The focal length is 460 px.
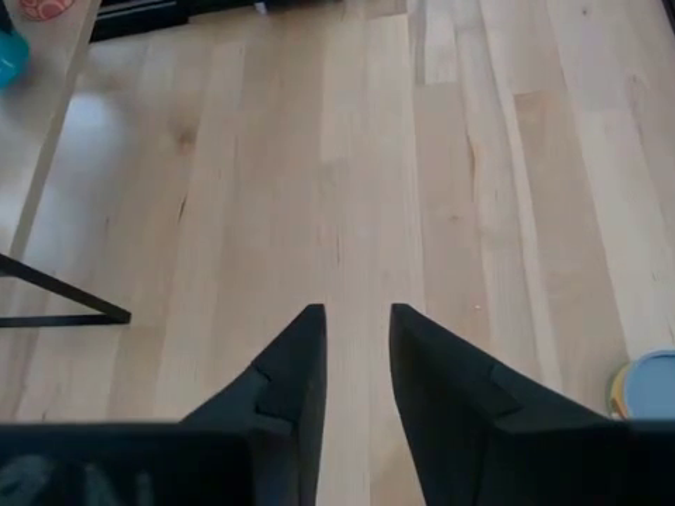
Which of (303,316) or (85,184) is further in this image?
(85,184)

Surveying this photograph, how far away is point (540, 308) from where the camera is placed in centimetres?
36.7

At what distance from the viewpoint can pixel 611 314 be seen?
0.356m

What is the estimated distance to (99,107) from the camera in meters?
0.548

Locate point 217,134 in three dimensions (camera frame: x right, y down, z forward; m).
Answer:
(-0.134, -0.132, 0.496)

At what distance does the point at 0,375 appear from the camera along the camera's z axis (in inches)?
16.84

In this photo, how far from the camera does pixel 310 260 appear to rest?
41.8 cm

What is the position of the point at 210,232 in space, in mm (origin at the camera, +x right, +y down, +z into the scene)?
(-128, -21, 448)

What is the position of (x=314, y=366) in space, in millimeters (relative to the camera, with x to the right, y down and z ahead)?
(-4, 18, 74)

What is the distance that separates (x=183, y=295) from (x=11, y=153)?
18.2 cm

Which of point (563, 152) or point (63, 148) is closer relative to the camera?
point (563, 152)

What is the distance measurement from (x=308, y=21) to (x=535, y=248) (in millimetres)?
369

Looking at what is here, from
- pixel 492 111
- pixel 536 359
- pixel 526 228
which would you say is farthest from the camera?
pixel 492 111

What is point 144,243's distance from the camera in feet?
1.500

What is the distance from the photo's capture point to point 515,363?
0.354 meters

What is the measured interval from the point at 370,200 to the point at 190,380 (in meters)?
0.230

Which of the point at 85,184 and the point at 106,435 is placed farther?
the point at 85,184

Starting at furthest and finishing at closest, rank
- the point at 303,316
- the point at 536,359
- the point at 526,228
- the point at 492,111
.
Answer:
the point at 492,111
the point at 526,228
the point at 536,359
the point at 303,316

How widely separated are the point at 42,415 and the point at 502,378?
18.38 inches

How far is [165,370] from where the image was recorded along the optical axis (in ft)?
1.315

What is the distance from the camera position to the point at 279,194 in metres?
0.452

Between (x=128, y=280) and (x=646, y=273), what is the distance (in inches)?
17.94

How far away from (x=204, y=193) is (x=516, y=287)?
1.024ft
